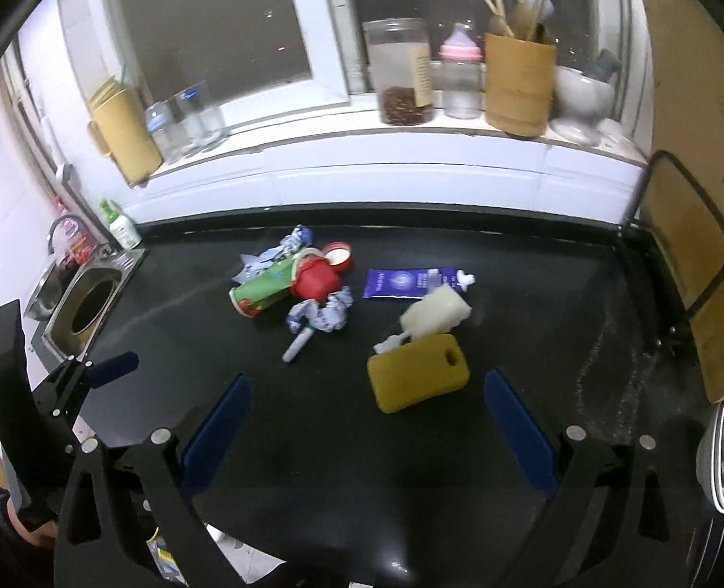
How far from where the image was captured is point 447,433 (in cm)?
27.7

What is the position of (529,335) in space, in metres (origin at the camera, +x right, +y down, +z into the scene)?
(0.213, 0.053, 0.325)

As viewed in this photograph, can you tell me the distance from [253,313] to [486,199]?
396 millimetres

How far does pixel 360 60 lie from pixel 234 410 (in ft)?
1.635

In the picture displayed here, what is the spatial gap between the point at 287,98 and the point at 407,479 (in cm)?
58.7

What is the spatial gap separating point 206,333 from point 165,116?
45.7 centimetres

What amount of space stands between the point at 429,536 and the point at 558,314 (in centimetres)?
31.8

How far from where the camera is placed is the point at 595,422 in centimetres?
23.6

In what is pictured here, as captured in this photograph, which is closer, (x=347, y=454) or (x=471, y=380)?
(x=347, y=454)

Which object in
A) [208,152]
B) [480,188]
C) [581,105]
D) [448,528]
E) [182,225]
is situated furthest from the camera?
[182,225]

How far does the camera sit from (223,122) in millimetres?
465

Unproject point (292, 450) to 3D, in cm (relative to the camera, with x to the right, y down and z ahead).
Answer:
(-8.0, 17.8, 29.2)

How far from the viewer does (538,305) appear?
347 mm

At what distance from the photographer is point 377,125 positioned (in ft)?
1.215

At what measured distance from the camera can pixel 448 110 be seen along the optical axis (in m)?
0.356

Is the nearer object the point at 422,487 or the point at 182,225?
the point at 422,487

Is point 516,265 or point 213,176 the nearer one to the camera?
point 516,265

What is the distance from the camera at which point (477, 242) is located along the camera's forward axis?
1.427 ft

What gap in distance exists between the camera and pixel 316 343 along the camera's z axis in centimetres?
37.4

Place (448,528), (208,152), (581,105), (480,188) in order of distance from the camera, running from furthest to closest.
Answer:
(208,152) → (480,188) → (581,105) → (448,528)

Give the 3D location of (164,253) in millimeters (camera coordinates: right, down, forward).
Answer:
(-485, -98, 591)

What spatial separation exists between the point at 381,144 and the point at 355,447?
1.300 feet

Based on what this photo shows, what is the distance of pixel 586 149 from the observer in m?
0.286
